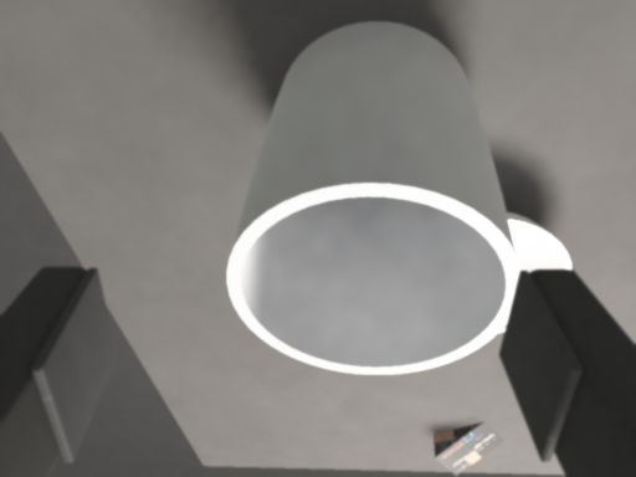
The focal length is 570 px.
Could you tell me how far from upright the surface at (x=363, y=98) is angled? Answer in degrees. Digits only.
1

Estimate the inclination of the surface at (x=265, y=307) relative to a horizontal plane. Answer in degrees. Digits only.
90

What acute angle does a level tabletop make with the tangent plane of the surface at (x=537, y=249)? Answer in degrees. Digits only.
44

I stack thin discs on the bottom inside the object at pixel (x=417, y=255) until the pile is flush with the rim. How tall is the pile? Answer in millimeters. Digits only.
120

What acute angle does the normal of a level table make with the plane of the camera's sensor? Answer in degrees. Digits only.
45

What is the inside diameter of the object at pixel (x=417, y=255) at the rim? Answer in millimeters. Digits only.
101

